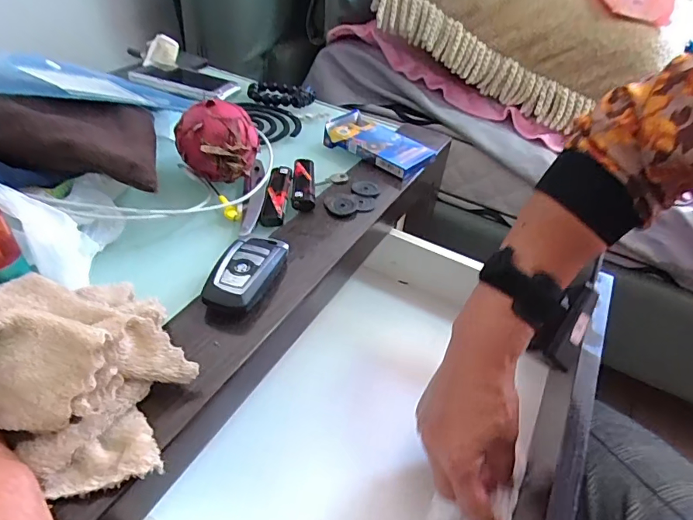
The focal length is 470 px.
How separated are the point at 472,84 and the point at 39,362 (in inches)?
25.49

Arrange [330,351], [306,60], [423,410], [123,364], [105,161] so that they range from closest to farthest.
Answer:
[123,364] → [105,161] → [423,410] → [330,351] → [306,60]

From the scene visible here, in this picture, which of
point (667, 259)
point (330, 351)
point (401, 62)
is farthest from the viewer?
point (401, 62)

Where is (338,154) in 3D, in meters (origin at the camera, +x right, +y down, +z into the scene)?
(-0.008, -0.112, 0.491)

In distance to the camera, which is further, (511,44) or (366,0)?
(366,0)

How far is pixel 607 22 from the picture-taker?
63.3 cm

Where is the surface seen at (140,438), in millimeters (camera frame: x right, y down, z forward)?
(-101, 88, 229)

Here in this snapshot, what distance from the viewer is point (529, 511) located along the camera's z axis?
369 mm

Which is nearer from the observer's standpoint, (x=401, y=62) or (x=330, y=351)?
(x=330, y=351)

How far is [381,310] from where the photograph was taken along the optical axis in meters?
0.538

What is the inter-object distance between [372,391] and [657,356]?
0.472 metres

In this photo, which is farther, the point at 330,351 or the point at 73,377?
the point at 330,351

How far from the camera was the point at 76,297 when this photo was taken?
0.267 m

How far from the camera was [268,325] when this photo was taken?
0.303 metres

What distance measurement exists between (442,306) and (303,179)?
9.93 inches

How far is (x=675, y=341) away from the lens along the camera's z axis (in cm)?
65.3

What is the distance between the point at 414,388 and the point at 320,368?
0.097 metres

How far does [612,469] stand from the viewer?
20.70 inches

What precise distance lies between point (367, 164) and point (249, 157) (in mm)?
127

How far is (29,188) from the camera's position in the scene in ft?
0.998

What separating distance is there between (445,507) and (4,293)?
338mm

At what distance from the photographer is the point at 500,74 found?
0.667 meters

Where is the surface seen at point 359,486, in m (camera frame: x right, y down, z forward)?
(0.011, 0.194, 0.399)
